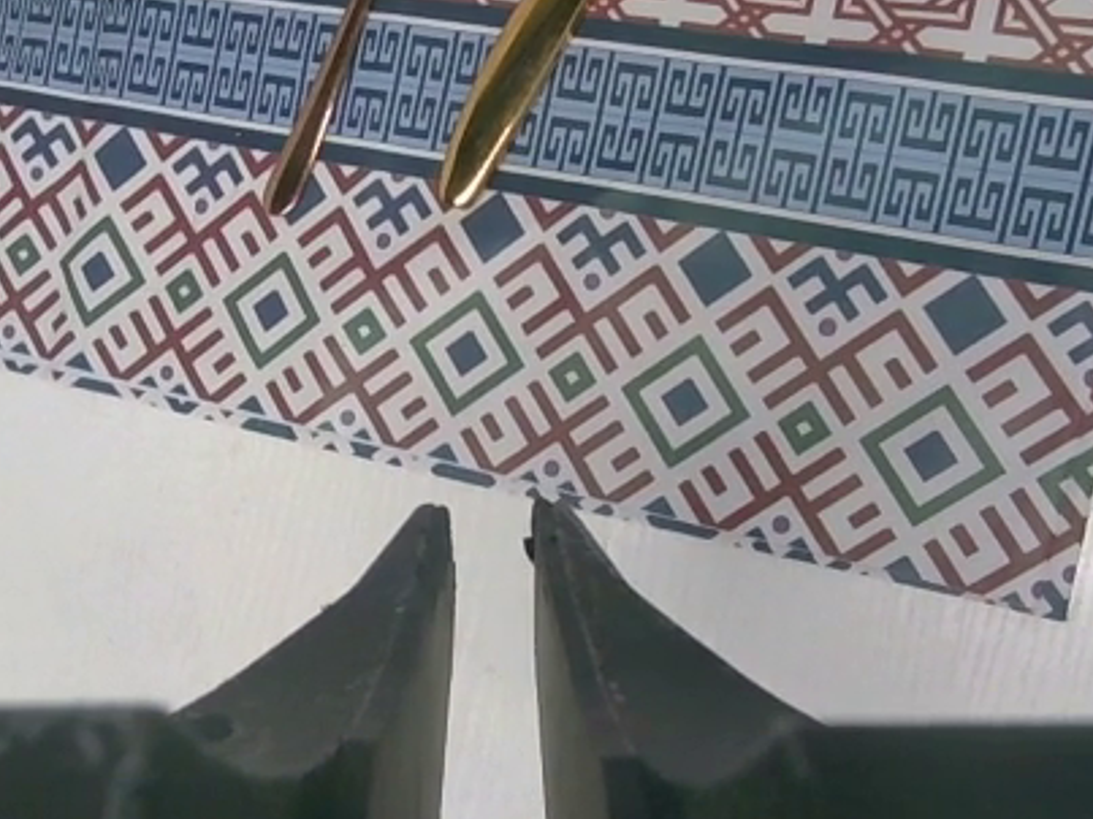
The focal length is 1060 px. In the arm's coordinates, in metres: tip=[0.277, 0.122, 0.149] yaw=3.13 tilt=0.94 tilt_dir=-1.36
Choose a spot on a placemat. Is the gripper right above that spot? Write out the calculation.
Placemat: at (771, 389)
Spot straight below the gripper: (653, 479)
Gap right in the picture ≈ 0.031 m
Gap up in the picture ≈ 0.023 m
Picture right, in the arm's axes = (cos(yaw), sin(yaw)) = (cos(3.13), sin(3.13)) = (-1.000, 0.012)
Picture up, in the arm's axes = (-sin(yaw), cos(yaw)) = (-0.012, -1.000)
Move = gap right × picture right + gap up × picture up = 0.031 × (-1.000, 0.012) + 0.023 × (-0.012, -1.000) = (-0.031, -0.023) m
Goal = tip + move = (0.277, 0.122) + (-0.031, -0.023) = (0.246, 0.099) m
Length of the move = √((-0.031)² + (-0.023)²) = 0.039 m
Lined up (within 0.02 m)? 0.039 ≥ 0.02, so no
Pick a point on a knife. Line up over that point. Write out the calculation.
Knife: at (570, 9)
Spot straight below the gripper: (653, 479)
Gap right in the picture ≈ -0.019 m
Gap up in the picture ≈ 0.127 m
Picture right, in the arm's axes = (cos(yaw), sin(yaw)) = (cos(3.13), sin(3.13)) = (-1.000, 0.012)
Picture up, in the arm's axes = (-sin(yaw), cos(yaw)) = (-0.012, -1.000)
Move = gap right × picture right + gap up × picture up = -0.019 × (-1.000, 0.012) + 0.127 × (-0.012, -1.000) = (0.017, -0.127) m
Goal = tip + move = (0.277, 0.122) + (0.017, -0.127) = (0.294, -0.005) m
Length of the move = √(0.017² + (-0.127)²) = 0.128 m
Already lined up (within 0.02 m)? 0.128 ≥ 0.02, so no
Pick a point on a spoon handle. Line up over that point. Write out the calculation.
Spoon handle: at (364, 9)
Spot straight below the gripper: (653, 479)
Gap right in the picture ≈ -0.081 m
Gap up in the picture ≈ 0.134 m
Picture right, in the arm's axes = (cos(yaw), sin(yaw)) = (cos(3.13), sin(3.13)) = (-1.000, 0.012)
Picture up, in the arm's axes = (-sin(yaw), cos(yaw)) = (-0.012, -1.000)
Move = gap right × picture right + gap up × picture up = -0.081 × (-1.000, 0.012) + 0.134 × (-0.012, -1.000) = (0.079, -0.135) m
Goal = tip + move = (0.277, 0.122) + (0.079, -0.135) = (0.356, -0.013) m
Length of the move = √(0.079² + (-0.135)²) = 0.156 m
Already lined up (within 0.02 m)? 0.156 ≥ 0.02, so no
